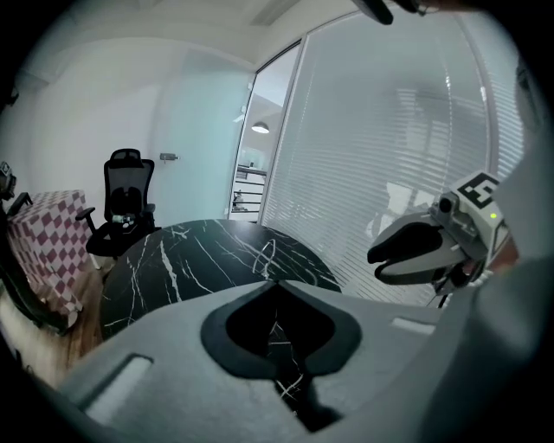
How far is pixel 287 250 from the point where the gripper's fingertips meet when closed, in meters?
0.489

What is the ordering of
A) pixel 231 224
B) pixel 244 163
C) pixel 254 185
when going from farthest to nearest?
pixel 254 185 → pixel 244 163 → pixel 231 224

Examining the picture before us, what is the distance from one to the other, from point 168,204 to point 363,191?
6.322 feet

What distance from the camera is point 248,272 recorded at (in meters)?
0.414

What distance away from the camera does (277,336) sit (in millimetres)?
240

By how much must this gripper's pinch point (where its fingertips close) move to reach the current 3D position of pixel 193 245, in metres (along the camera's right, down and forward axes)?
(-0.333, 0.047, 0.350)

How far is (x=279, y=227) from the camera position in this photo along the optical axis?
3.014ft

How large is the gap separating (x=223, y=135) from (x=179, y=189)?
889 millimetres

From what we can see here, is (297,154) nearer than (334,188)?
No

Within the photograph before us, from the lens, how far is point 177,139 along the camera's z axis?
1141 millimetres

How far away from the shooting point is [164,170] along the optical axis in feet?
3.888

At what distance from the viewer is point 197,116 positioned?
115.2 cm

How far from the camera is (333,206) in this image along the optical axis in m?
0.592

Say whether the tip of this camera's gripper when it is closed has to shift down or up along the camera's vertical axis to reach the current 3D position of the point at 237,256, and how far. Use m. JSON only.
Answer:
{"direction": "down", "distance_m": 0.086}

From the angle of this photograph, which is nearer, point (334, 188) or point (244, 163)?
point (334, 188)

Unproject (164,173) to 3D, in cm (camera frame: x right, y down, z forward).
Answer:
(-130.4, -54.2, 119.7)

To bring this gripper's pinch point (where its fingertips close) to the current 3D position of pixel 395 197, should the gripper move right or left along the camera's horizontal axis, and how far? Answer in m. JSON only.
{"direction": "right", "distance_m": 0.436}

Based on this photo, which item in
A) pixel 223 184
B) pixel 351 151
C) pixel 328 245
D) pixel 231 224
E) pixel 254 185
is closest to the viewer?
pixel 351 151

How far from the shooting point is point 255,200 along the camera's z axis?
2475mm

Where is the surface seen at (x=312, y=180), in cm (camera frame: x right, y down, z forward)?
(19.7, -21.7, 68.3)

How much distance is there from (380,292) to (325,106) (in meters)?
0.950

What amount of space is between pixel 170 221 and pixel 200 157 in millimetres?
920

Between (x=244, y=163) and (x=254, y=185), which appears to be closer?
(x=244, y=163)

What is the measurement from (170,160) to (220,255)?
1.495 meters

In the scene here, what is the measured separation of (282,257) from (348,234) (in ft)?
1.021

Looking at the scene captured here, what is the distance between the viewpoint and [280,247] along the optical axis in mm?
596

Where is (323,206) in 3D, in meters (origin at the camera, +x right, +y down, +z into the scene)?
(0.240, -0.069, 0.637)
